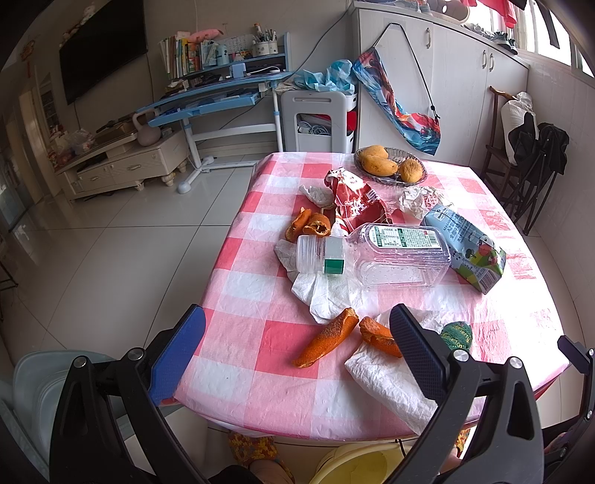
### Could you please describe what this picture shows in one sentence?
A robot's or hand-held gripper's jaws reach toward a table in a tiled room, where an empty-looking clear bottle, a carton, wrappers, crumpled tissues, orange peel-like pieces and a bowl of yellow fruit are laid out.

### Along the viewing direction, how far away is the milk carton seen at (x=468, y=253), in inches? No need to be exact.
Roughly 8 in

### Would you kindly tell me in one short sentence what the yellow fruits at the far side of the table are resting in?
The yellow fruits are in a bowl on the table.

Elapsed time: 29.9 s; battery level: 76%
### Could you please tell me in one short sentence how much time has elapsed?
The elapsed time is 29.9 s.

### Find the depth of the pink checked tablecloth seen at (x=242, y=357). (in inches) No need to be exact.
Roughly 7 in

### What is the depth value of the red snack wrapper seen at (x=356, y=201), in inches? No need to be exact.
Roughly 12 in

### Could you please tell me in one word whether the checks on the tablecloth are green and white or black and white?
Pink-and-white

